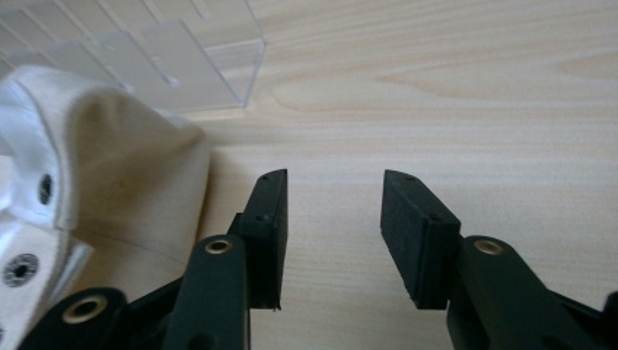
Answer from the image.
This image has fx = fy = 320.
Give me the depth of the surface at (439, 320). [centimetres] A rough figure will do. 12 centimetres.
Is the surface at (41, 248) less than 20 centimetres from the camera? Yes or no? Yes.
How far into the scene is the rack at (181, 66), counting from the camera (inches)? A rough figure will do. 7 inches.
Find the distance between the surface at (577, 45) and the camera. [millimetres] 157 millimetres.
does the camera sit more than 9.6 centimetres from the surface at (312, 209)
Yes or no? Yes.
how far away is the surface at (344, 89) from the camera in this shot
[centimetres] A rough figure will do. 19 centimetres.
